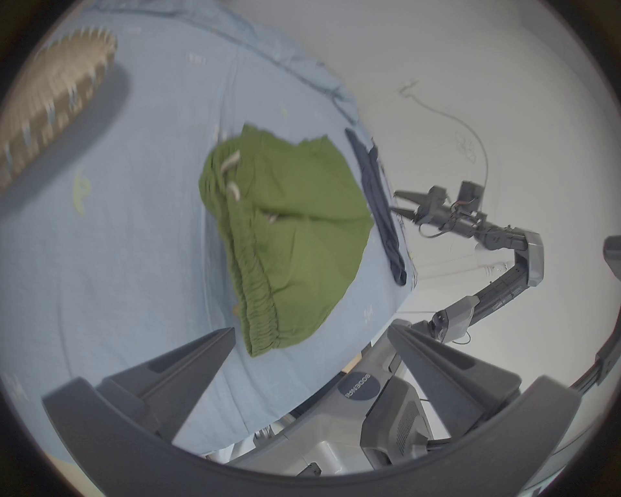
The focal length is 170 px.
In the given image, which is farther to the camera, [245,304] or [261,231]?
[261,231]

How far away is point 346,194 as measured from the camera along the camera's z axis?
37.8 cm

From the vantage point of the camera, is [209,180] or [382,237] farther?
[382,237]

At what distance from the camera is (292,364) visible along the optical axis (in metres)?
0.202

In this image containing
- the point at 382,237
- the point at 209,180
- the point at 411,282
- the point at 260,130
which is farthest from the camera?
the point at 411,282

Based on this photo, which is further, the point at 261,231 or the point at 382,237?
the point at 382,237

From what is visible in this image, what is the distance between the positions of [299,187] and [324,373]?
0.304 metres

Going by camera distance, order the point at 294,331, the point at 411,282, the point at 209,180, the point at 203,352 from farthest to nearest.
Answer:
1. the point at 411,282
2. the point at 294,331
3. the point at 209,180
4. the point at 203,352

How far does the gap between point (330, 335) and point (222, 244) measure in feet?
0.736

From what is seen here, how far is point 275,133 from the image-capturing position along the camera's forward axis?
0.294m

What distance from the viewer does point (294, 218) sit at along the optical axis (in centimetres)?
22.5

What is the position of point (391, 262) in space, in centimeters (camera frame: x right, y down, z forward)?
(29.8, 5.0, 59.1)

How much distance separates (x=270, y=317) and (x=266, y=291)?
0.027m

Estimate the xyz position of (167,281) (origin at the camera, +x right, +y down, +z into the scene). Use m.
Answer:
(-0.135, 0.030, 0.125)

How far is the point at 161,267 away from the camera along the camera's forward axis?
12.4cm

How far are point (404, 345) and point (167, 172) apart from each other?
0.260 meters

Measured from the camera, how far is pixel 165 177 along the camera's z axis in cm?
13.8

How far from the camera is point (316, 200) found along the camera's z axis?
27.4 centimetres

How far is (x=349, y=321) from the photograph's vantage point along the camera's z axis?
1.044ft

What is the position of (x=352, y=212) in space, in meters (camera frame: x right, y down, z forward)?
(0.093, -0.083, 0.375)

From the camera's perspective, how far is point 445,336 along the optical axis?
0.376 metres

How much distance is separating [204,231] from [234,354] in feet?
0.449

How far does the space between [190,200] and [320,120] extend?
524 mm
